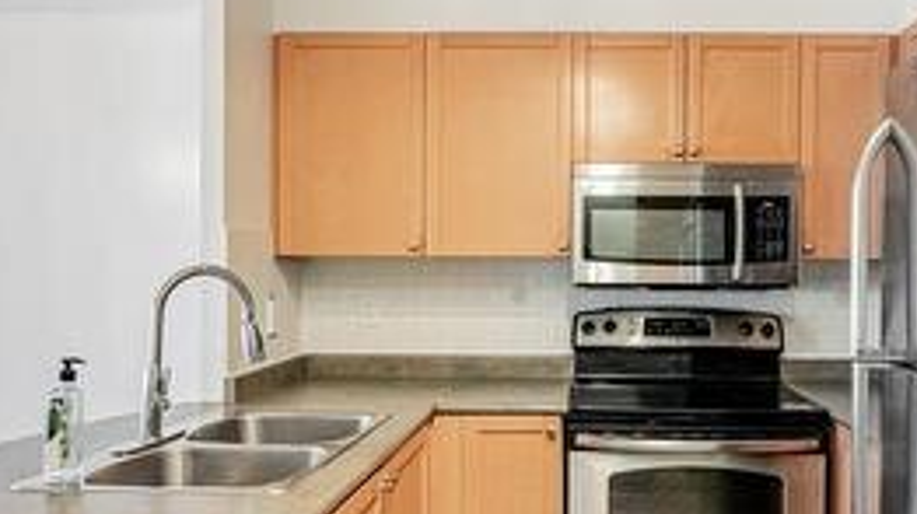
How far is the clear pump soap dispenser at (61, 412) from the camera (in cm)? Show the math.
Opposite edges: (66, 355), (62, 484)
True size: about 24.9 cm
Size in pixels = sqrt((66 - 62)^2 + (484 - 355)^2) = 129 px
Focal length: about 940 px
Depth = focal length * true size / size in pixels = 940 * 24.9 / 129 = 181.4 cm
